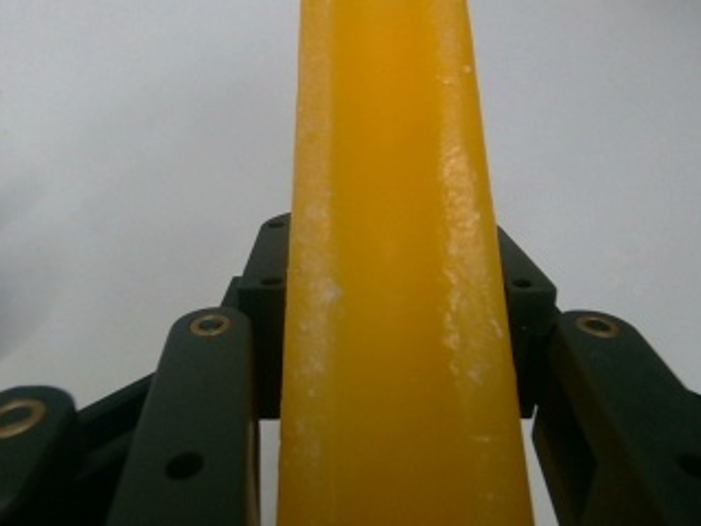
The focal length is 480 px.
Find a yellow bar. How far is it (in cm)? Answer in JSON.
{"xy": [401, 448], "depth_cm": 6.7}
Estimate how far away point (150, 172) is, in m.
0.21
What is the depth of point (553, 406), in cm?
7.7
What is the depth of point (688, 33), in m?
0.28
